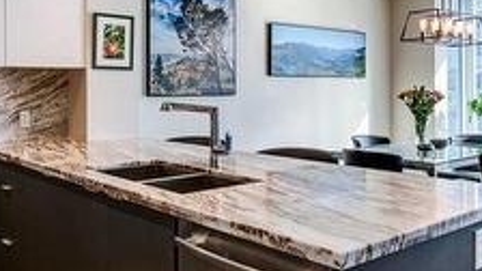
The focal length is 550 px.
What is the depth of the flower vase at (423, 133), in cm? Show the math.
Endpoints: (423, 116), (422, 151)
True size: about 26.9 cm
Size in the image = sqrt((423 - 422)^2 + (151 - 116)^2) = 35 px
Depth = focal length * true size / size in the image = 550 * 26.9 / 35 = 422.7 cm
